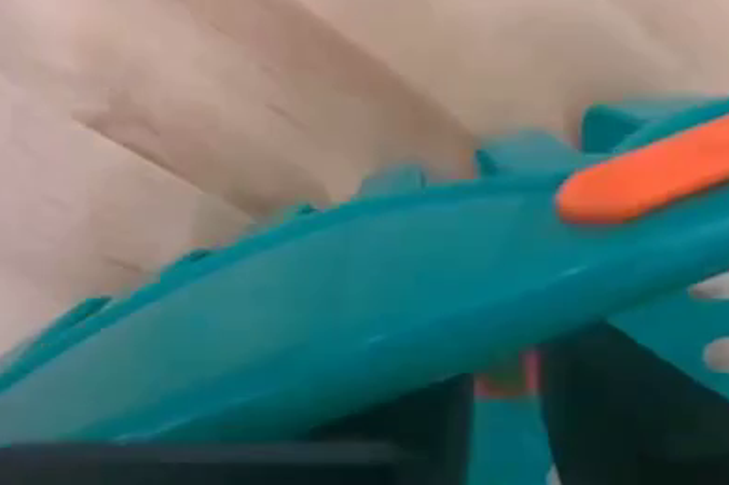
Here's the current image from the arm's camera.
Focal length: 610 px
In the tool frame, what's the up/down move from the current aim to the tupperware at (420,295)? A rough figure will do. Around 1 inch up, I think.
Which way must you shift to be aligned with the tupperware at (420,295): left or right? That's left.
